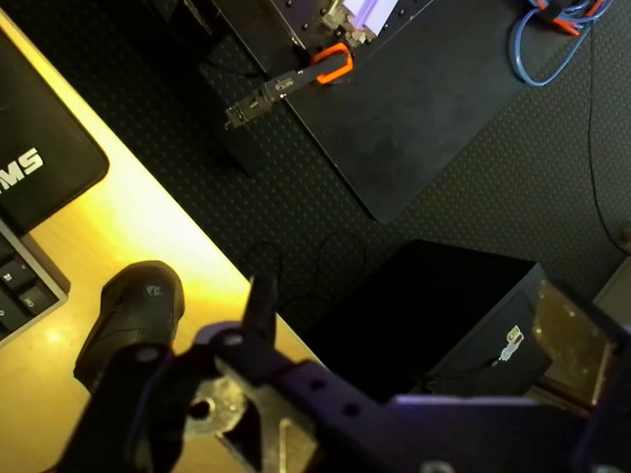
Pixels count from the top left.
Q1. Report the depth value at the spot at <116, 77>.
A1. 109.1 centimetres

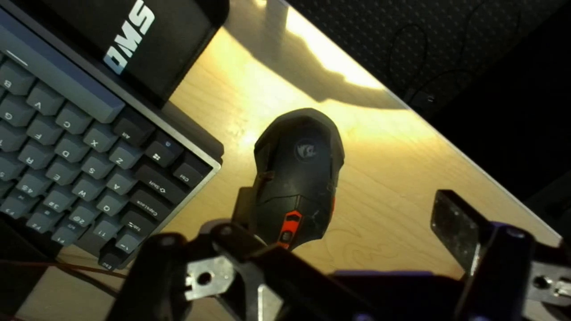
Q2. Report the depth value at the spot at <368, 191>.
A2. 28.3 centimetres

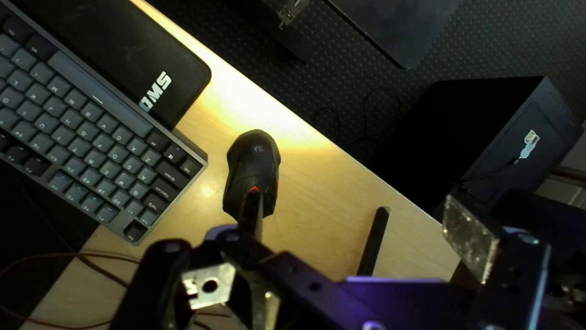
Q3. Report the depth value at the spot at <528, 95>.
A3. 91.2 centimetres

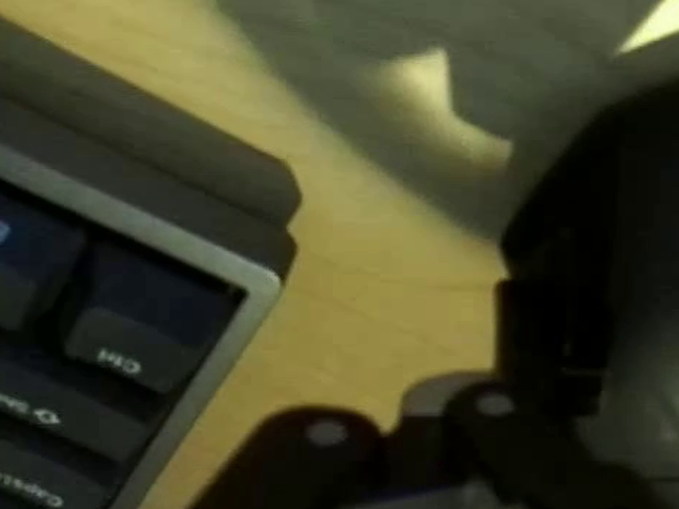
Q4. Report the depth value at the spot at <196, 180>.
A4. 18.3 centimetres

